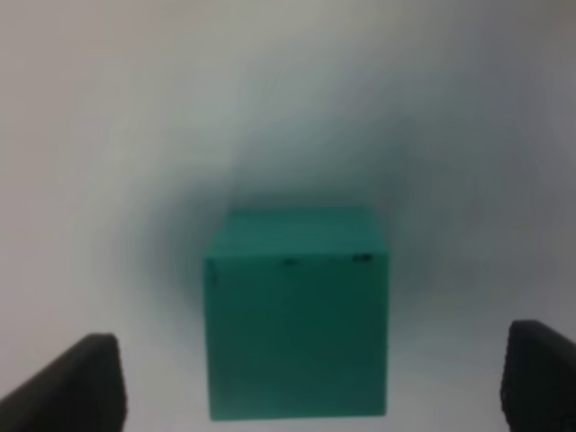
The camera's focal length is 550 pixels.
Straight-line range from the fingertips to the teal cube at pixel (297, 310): 1.3 cm.
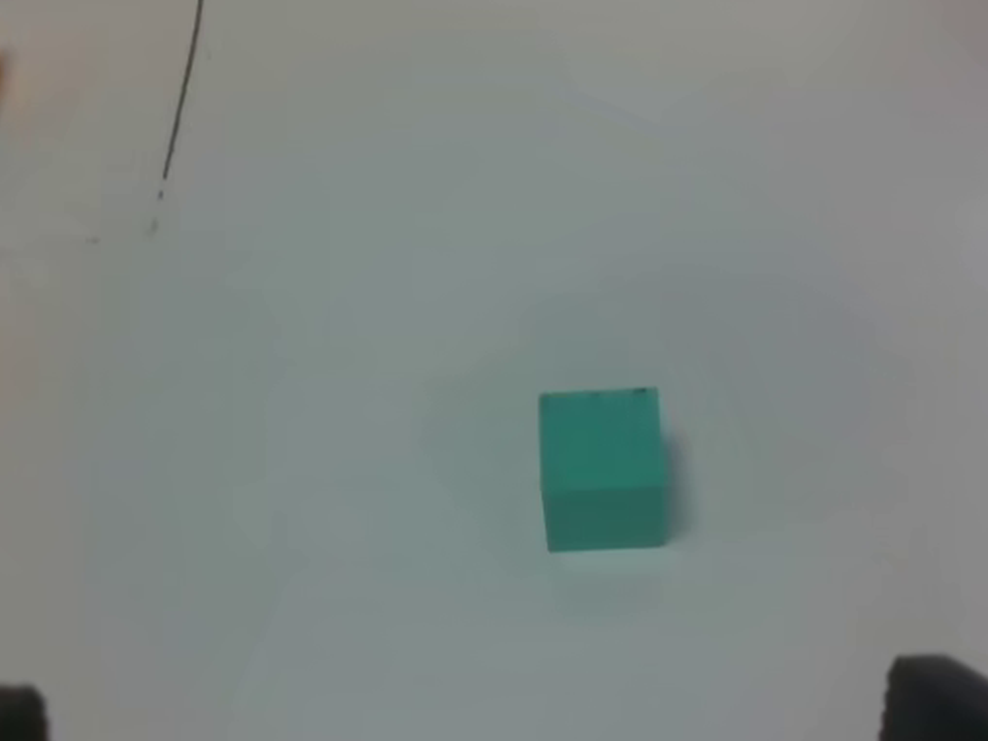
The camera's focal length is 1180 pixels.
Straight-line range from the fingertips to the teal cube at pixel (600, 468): 26.9 cm.
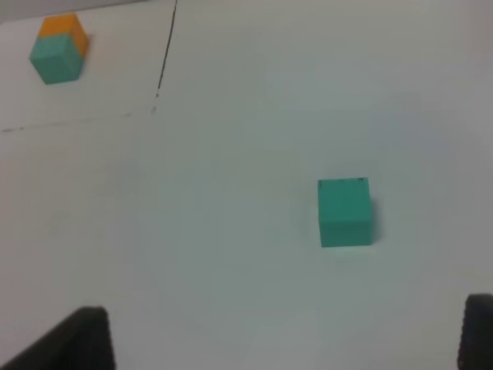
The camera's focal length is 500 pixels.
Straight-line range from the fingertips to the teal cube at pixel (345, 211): 26.9 cm.
